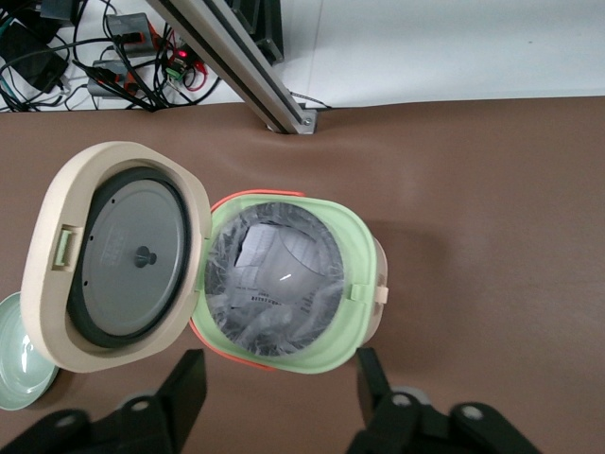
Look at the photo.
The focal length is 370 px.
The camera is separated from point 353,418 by 18.2 in.
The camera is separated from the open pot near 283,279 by 12.5 in.
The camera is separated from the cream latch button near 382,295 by 13.3 in.
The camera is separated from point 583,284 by 16.1 in.
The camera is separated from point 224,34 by 13.9 in.
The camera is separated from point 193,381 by 4.9 in.
